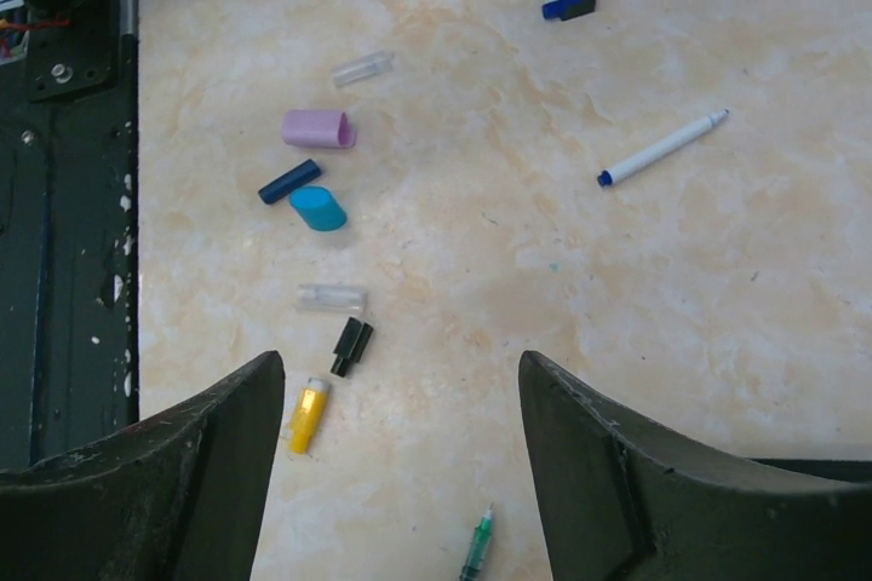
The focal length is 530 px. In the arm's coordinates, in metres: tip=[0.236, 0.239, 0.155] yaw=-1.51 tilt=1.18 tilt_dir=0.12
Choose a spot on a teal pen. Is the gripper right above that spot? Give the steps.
Teal pen: at (481, 533)
Going straight down, the gripper lands at: (441, 411)
Gap right in the image ≈ 0.019 m
Gap up in the image ≈ -0.060 m
Image right, in the arm's axes = (cos(yaw), sin(yaw)) = (cos(-1.51), sin(-1.51)) = (0.061, -0.998)
Image up, in the arm's axes = (-sin(yaw), cos(yaw)) = (0.998, 0.061)
Move = gap right × image right + gap up × image up = 0.019 × (0.061, -0.998) + (-0.060) × (0.998, 0.061) = (-0.059, -0.023) m
Target = tip + move = (0.236, 0.239) + (-0.059, -0.023) = (0.177, 0.216) m
Length of the move = √((-0.059)² + (-0.023)²) = 0.063 m
Lined up (within 0.02 m)? 0.063 ≥ 0.02, so no
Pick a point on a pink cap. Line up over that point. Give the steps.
Pink cap: at (314, 127)
Going straight down, the gripper lands at: (441, 411)
Gap right in the image ≈ -0.077 m
Gap up in the image ≈ 0.173 m
Image right, in the arm's axes = (cos(yaw), sin(yaw)) = (cos(-1.51), sin(-1.51)) = (0.061, -0.998)
Image up, in the arm's axes = (-sin(yaw), cos(yaw)) = (0.998, 0.061)
Move = gap right × image right + gap up × image up = -0.077 × (0.061, -0.998) + 0.173 × (0.998, 0.061) = (0.168, 0.087) m
Target = tip + move = (0.236, 0.239) + (0.168, 0.087) = (0.404, 0.326) m
Length of the move = √(0.168² + 0.087²) = 0.189 m
Lined up already (within 0.02 m)? 0.189 ≥ 0.02, so no
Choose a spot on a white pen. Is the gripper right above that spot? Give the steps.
White pen: at (703, 126)
Going straight down, the gripper lands at: (441, 411)
Gap right in the image ≈ 0.154 m
Gap up in the image ≈ 0.159 m
Image right, in the arm's axes = (cos(yaw), sin(yaw)) = (cos(-1.51), sin(-1.51)) = (0.061, -0.998)
Image up, in the arm's axes = (-sin(yaw), cos(yaw)) = (0.998, 0.061)
Move = gap right × image right + gap up × image up = 0.154 × (0.061, -0.998) + 0.159 × (0.998, 0.061) = (0.168, -0.144) m
Target = tip + move = (0.236, 0.239) + (0.168, -0.144) = (0.404, 0.095) m
Length of the move = √(0.168² + (-0.144)²) = 0.221 m
Lined up (within 0.02 m)? 0.221 ≥ 0.02, so no
